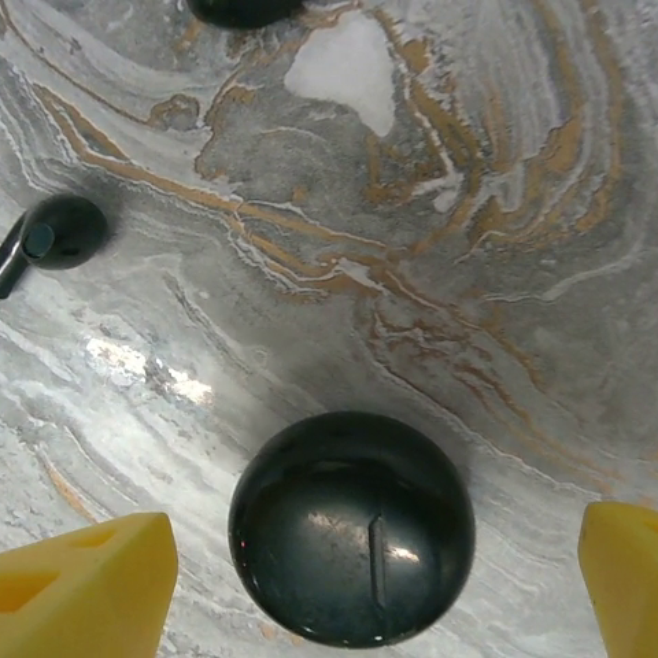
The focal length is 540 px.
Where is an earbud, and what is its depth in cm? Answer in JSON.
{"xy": [59, 233], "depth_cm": 9.5}
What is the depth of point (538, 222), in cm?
10.1
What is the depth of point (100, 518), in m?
0.126
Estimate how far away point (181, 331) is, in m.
0.113
